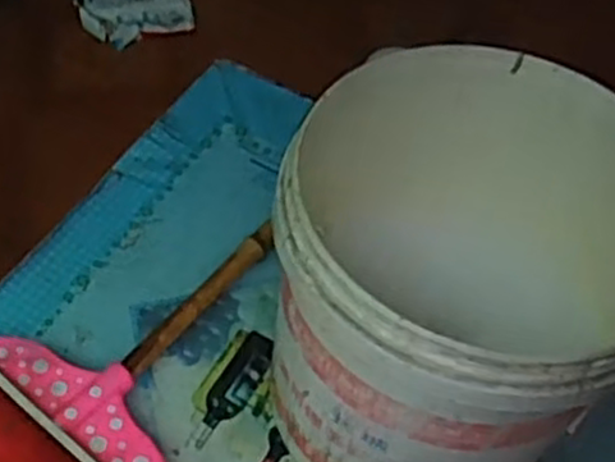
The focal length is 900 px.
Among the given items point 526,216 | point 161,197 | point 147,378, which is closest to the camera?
point 526,216

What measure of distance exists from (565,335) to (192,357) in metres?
0.358

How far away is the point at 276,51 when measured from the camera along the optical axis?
209.0cm

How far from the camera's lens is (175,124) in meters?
1.087

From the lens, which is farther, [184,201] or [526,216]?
[184,201]

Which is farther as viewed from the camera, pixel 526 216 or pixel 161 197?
pixel 161 197

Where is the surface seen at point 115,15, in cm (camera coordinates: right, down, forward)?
(-44.1, -49.4, 204.3)

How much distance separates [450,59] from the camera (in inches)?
29.68

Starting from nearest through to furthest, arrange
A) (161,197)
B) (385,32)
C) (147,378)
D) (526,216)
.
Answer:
(526,216)
(147,378)
(161,197)
(385,32)

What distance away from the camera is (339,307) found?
62.4 centimetres

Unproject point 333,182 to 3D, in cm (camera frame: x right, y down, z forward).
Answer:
(2.1, -4.2, 78.7)

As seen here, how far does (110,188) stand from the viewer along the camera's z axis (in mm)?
1024

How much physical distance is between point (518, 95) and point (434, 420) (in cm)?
27.1

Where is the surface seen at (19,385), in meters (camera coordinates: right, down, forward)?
(-0.273, 0.147, 0.832)

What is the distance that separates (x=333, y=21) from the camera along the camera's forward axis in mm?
2128

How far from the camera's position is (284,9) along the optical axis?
2.143 meters

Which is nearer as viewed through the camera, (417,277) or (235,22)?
(417,277)

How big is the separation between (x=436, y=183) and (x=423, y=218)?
0.032m

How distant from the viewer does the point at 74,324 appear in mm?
919

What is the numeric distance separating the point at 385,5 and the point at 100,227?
2.433 ft

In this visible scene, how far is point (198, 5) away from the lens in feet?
6.957

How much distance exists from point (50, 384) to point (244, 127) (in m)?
0.411

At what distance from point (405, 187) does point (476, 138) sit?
0.070 metres
